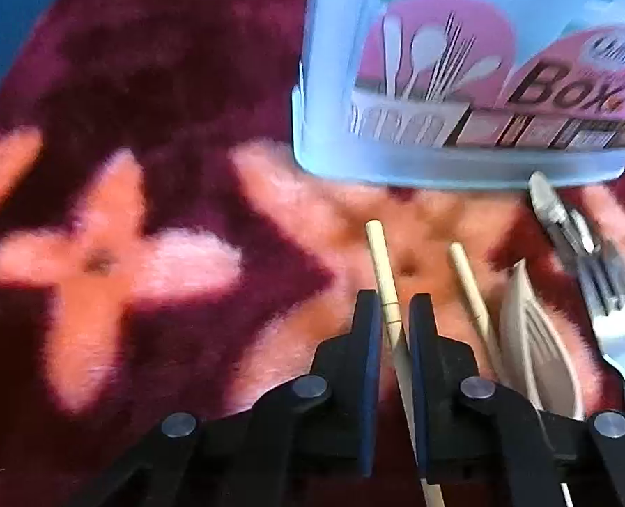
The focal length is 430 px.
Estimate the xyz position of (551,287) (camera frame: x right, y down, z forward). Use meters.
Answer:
(0.097, 0.017, 0.156)

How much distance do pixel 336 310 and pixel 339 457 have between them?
0.08m

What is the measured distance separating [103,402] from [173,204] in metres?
0.08

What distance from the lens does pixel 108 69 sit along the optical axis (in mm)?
198

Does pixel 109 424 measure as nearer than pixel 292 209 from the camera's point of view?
Yes

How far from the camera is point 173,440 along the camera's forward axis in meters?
0.07

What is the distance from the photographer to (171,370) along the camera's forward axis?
0.13 metres

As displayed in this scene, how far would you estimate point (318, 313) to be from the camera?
0.486 feet

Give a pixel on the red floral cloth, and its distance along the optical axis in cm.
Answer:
(122, 79), 19.4 cm

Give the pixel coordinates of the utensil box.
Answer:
[492, 30]

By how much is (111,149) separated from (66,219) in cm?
3.8

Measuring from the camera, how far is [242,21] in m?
0.22

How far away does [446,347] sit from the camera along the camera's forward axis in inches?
3.75

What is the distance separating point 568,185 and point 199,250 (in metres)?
0.17

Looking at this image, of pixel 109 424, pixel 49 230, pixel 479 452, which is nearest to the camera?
pixel 479 452

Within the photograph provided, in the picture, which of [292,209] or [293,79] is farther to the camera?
[293,79]

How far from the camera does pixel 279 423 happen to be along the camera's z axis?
0.07 m

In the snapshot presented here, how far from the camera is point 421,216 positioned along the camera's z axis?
0.545ft

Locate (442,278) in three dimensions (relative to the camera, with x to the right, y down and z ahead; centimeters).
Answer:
(4.8, 1.0, 15.5)
